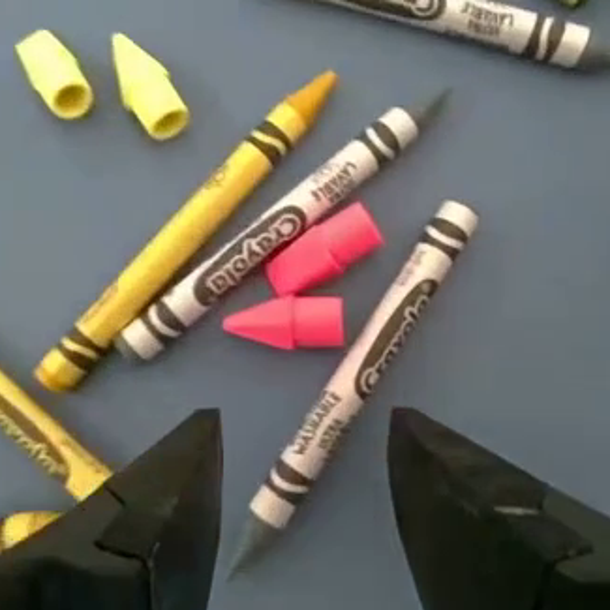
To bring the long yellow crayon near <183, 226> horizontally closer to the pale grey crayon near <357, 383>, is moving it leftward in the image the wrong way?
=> yes
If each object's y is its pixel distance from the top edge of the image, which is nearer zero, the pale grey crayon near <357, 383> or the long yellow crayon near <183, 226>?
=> the long yellow crayon
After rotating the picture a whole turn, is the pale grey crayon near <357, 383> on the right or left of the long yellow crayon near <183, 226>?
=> right
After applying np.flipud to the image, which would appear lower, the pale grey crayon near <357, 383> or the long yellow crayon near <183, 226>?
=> the long yellow crayon
